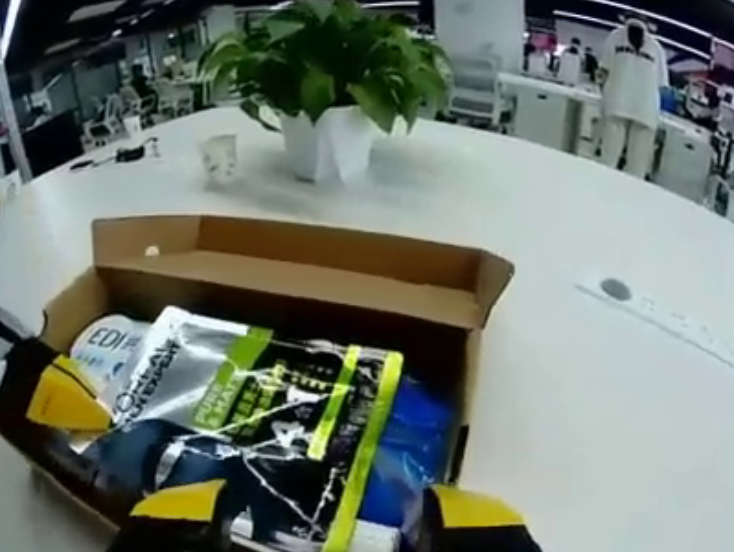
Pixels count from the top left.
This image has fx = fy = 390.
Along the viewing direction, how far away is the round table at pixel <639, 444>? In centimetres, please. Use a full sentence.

Along the camera's viewing axis, the round table at pixel <639, 444> is 21.8 centimetres out.

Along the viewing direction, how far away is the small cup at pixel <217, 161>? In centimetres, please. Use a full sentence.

Along the camera's viewing axis, the small cup at pixel <217, 161> is 60.8 centimetres out.

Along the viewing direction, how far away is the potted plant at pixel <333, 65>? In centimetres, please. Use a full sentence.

Along the camera's viewing axis, the potted plant at pixel <333, 65> is 49.0 centimetres out.

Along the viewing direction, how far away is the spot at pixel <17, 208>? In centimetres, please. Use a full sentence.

Along the camera's viewing axis, the spot at pixel <17, 208> is 71.5 centimetres out.

